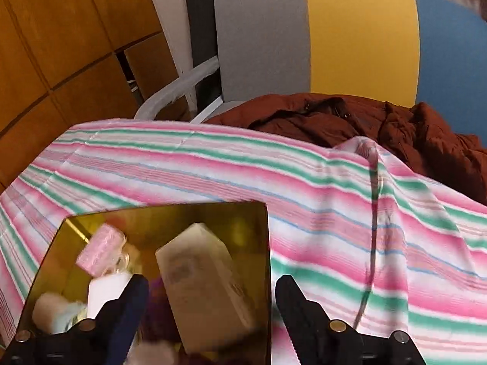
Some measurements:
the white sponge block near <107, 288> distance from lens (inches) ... 9.3
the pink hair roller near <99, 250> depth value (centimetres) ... 26.2
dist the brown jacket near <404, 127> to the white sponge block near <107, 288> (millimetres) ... 709
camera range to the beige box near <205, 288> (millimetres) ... 174
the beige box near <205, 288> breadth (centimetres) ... 5.8
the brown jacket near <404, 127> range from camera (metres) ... 0.422
